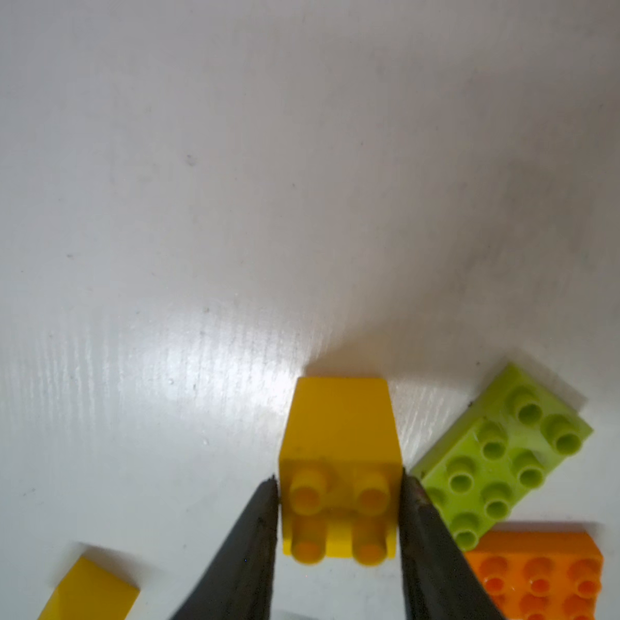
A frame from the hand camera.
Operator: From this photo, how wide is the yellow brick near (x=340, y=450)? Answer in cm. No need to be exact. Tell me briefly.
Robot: The span of the yellow brick near (x=340, y=450) from edge to edge is 3 cm.
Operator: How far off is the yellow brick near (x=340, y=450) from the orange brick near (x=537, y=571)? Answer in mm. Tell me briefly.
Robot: The orange brick near (x=537, y=571) and the yellow brick near (x=340, y=450) are 103 mm apart.
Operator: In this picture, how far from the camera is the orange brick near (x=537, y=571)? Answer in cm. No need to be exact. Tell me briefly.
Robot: In camera coordinates, the orange brick near (x=537, y=571) has a depth of 13 cm.
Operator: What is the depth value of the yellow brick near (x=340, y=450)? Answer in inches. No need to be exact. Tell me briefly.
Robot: From the lens, the yellow brick near (x=340, y=450) is about 4 in away.
